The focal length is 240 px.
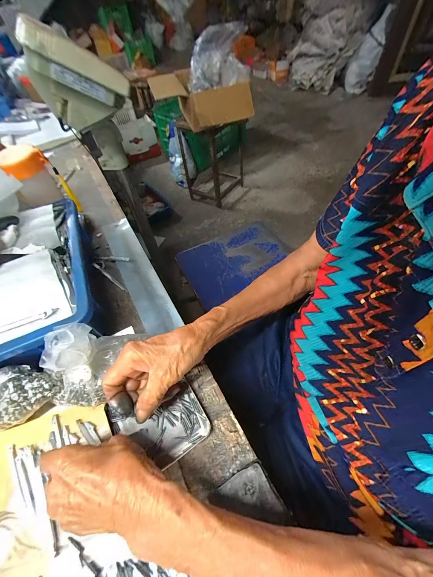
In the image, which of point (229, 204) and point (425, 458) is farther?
point (229, 204)

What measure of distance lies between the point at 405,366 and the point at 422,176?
13.8cm

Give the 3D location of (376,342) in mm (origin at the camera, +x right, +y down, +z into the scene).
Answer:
(146, 50, 214)

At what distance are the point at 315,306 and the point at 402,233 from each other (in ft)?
0.355

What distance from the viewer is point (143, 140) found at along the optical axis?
2.381 m

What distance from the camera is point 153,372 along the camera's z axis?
23.0 cm

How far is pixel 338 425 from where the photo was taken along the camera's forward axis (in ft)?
0.786

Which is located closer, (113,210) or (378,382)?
(378,382)

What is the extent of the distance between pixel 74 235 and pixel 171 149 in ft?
5.787

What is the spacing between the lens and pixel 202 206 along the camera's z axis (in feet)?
5.569

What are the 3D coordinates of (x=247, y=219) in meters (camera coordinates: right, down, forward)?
(0.194, -0.424, 1.492)

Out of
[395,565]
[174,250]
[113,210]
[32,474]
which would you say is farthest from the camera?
[174,250]

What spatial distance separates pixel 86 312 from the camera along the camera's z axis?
278 millimetres

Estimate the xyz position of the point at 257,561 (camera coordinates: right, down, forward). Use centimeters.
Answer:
(2.6, 17.0, 14.1)

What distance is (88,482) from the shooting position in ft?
0.575

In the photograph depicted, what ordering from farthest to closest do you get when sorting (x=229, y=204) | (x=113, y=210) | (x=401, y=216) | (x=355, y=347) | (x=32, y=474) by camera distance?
(x=229, y=204), (x=113, y=210), (x=32, y=474), (x=355, y=347), (x=401, y=216)

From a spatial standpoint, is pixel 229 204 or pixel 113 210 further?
pixel 229 204

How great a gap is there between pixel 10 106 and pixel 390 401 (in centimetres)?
194.0

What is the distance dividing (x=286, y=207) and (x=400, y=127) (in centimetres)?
141.3

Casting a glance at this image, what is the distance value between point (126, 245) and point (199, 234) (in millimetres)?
1043

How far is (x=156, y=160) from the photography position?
227.0cm

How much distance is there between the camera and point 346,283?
257 millimetres

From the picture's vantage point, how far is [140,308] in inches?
14.43
